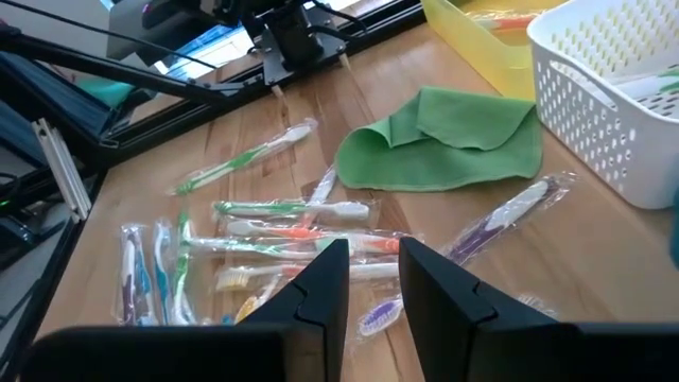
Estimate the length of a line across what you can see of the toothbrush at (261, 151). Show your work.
Physical size: about 19.3 cm
Edges: (175, 195), (314, 124)
Size in pixels = sqrt((314 - 175)^2 + (195 - 124)^2) = 156 px
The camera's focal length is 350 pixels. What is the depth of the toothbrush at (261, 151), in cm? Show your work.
Depth = focal length * physical size / size in pixels = 350 * 19.3 / 156 = 43.3 cm
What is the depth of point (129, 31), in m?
0.79
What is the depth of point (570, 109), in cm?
24.1
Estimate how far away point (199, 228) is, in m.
0.37
